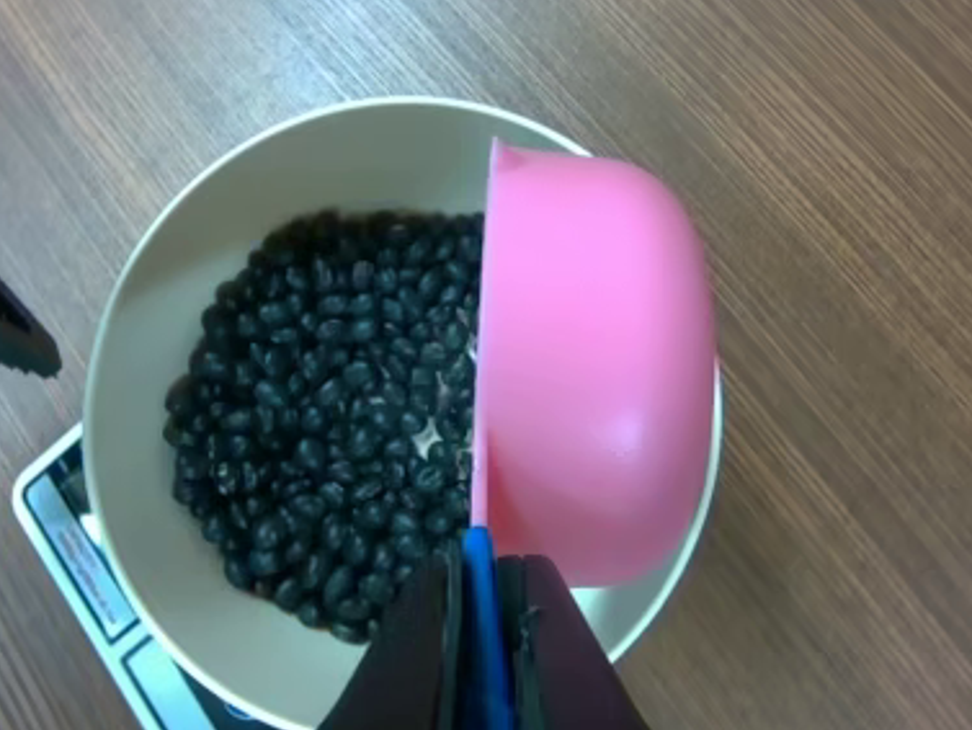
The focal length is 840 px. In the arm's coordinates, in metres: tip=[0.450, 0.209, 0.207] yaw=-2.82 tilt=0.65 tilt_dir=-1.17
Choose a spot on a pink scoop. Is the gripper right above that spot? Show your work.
Pink scoop: at (596, 321)
Spot straight below the gripper: (526, 513)
Offset right in the image ≈ 0.015 m
Offset up in the image ≈ 0.036 m
Image right, in the arm's axes = (cos(yaw), sin(yaw)) = (cos(-2.82), sin(-2.82)) = (-0.949, -0.316)
Image up, in the arm's axes = (-sin(yaw), cos(yaw)) = (0.316, -0.949)
Move = offset right × image right + offset up × image up = 0.015 × (-0.949, -0.316) + 0.036 × (0.316, -0.949) = (-0.003, -0.039) m
Goal = tip + move = (0.450, 0.209) + (-0.003, -0.039) = (0.447, 0.170) m
Length of the move = √((-0.003)² + (-0.039)²) = 0.039 m
Lined up (within 0.02 m)? 0.039 ≥ 0.02, so no
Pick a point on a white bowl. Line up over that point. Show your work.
White bowl: at (390, 150)
Spot straight below the gripper: (526, 513)
Offset right in the image ≈ -0.039 m
Offset up in the image ≈ 0.109 m
Image right, in the arm's axes = (cos(yaw), sin(yaw)) = (cos(-2.82), sin(-2.82)) = (-0.949, -0.316)
Image up, in the arm's axes = (-sin(yaw), cos(yaw)) = (0.316, -0.949)
Move = offset right × image right + offset up × image up = -0.039 × (-0.949, -0.316) + 0.109 × (0.316, -0.949) = (0.071, -0.091) m
Goal = tip + move = (0.450, 0.209) + (0.071, -0.091) = (0.521, 0.118) m
Length of the move = √(0.071² + (-0.091)²) = 0.115 m
Lined up before moving (within 0.02 m)? 0.115 ≥ 0.02, so no
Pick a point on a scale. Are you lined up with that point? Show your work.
Scale: at (192, 705)
Spot straight below the gripper: (526, 513)
Offset right in the image ≈ -0.115 m
Offset up in the image ≈ -0.065 m
Image right, in the arm's axes = (cos(yaw), sin(yaw)) = (cos(-2.82), sin(-2.82)) = (-0.949, -0.316)
Image up, in the arm's axes = (-sin(yaw), cos(yaw)) = (0.316, -0.949)
Move = offset right × image right + offset up × image up = -0.115 × (-0.949, -0.316) + (-0.065) × (0.316, -0.949) = (0.089, 0.098) m
Goal = tip + move = (0.450, 0.209) + (0.089, 0.098) = (0.539, 0.307) m
Length of the move = √(0.089² + 0.098²) = 0.132 m
Lined up (within 0.02 m)? 0.132 ≥ 0.02, so no
